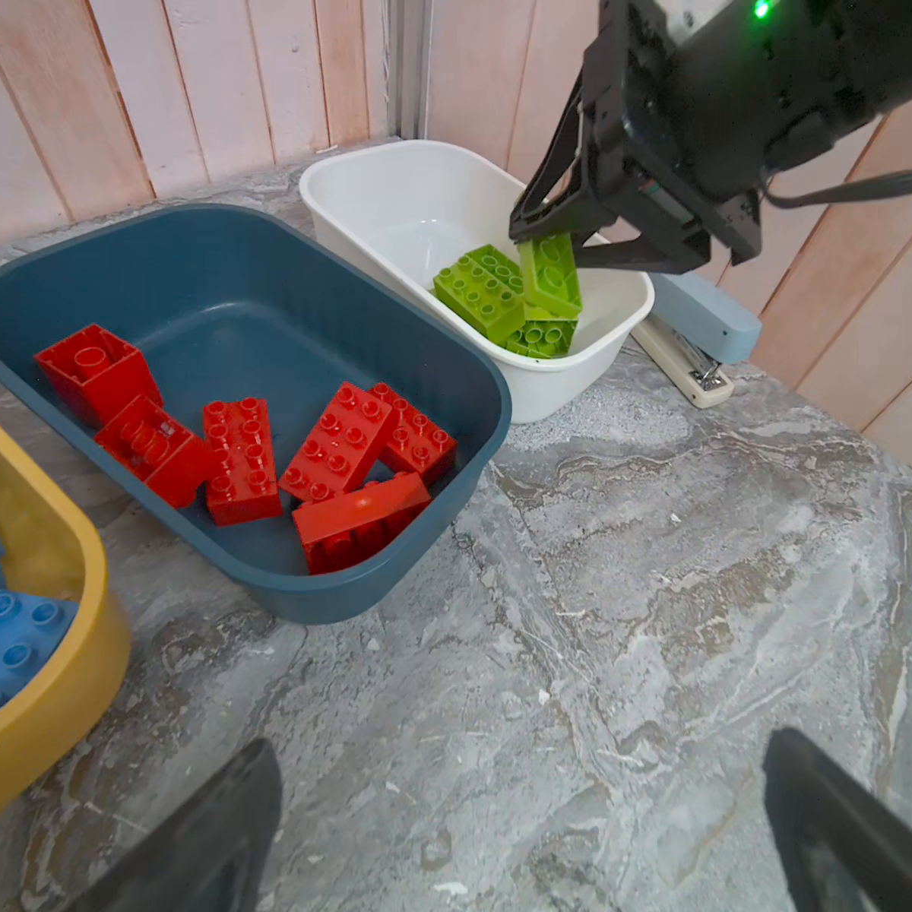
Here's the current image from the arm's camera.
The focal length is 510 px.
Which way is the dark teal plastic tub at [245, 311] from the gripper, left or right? left
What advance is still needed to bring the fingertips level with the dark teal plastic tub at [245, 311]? 0.30 m
